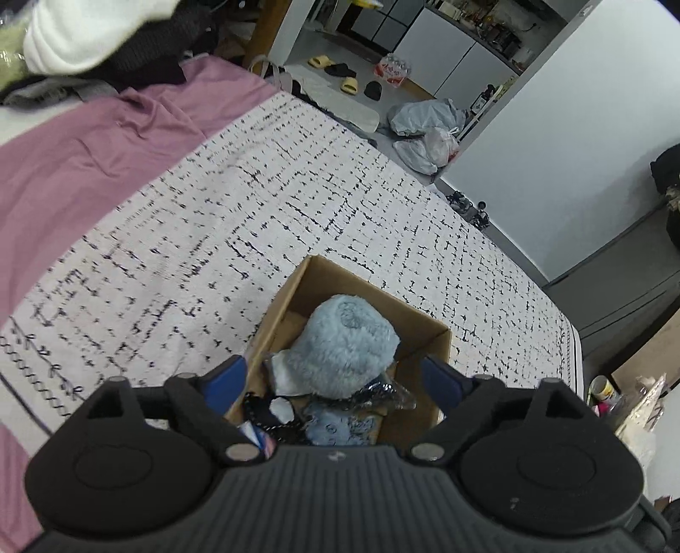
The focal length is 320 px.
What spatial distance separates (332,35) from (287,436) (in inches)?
124.20

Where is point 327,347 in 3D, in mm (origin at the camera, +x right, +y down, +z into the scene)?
(-6, 46, 229)

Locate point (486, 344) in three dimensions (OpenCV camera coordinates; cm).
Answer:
(23.8, 9.5, 45.2)

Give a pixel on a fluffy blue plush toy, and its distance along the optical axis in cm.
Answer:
(344, 345), 23.0 cm

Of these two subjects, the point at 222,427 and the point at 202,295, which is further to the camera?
the point at 202,295

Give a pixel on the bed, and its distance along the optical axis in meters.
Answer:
[297,204], 0.422 meters

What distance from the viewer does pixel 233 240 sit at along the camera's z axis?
342 millimetres

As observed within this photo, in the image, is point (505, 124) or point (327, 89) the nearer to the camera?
point (505, 124)

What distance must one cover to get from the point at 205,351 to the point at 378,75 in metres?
2.484

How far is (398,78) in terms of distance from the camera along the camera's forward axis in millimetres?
2018

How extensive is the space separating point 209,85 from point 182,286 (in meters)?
0.438

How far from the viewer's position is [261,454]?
0.197 feet

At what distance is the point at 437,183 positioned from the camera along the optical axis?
4.808ft

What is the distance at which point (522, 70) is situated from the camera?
1.699 m

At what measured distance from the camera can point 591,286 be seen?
1.198 metres

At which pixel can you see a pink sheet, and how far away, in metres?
(84, 162), 0.305 metres

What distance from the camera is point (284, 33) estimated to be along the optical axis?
1265 millimetres

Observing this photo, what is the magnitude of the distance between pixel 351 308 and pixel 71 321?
272 millimetres

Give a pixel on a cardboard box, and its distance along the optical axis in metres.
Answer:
(429, 340), 0.302 metres

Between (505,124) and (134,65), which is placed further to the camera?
(505,124)

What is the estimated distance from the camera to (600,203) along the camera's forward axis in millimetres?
1106
